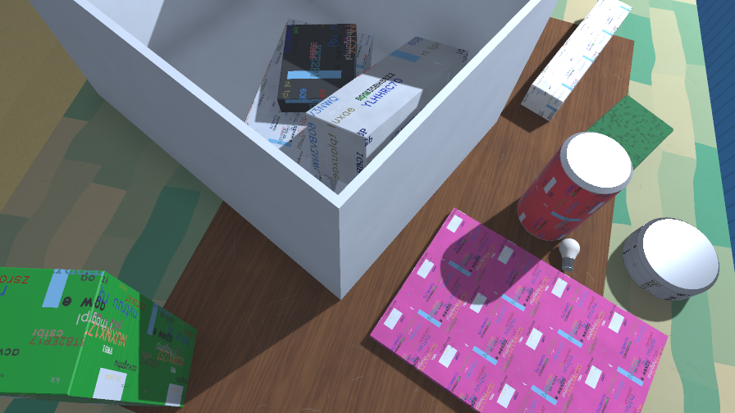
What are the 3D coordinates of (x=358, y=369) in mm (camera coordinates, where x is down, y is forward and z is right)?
(157, 435, -8)

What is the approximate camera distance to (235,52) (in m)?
0.60

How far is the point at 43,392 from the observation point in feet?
0.79

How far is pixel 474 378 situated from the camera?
0.43m

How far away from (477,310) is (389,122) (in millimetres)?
209

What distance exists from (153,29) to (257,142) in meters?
0.39

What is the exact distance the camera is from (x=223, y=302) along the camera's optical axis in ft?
1.50

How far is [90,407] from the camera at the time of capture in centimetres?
41.0

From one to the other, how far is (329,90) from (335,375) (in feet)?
0.94

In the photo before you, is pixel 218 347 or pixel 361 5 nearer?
pixel 218 347

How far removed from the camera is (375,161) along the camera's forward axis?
280 millimetres

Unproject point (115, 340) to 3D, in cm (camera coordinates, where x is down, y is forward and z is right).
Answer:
(8.5, 28.7, -16.1)

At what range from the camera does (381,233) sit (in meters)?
0.42

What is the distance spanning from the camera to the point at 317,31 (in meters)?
0.51

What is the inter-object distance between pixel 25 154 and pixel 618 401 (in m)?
1.48

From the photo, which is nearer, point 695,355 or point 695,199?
point 695,355

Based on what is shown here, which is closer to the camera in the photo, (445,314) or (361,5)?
(445,314)
